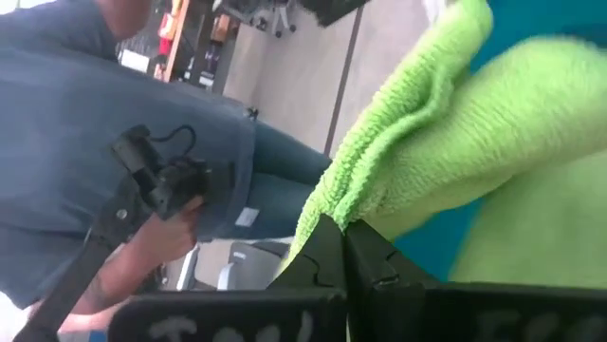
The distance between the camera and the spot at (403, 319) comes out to 5.1 cm.
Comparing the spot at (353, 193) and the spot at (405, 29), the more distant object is the spot at (405, 29).
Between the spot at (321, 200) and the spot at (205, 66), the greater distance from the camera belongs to the spot at (205, 66).
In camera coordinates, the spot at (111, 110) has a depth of 45.5 cm.
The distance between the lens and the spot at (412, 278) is 6.2 cm.
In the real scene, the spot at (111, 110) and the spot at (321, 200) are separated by 46.7 cm, point to point.
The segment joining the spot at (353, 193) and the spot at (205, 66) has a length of 266.6 cm.
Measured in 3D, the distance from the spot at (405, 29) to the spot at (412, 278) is 146.6 cm.
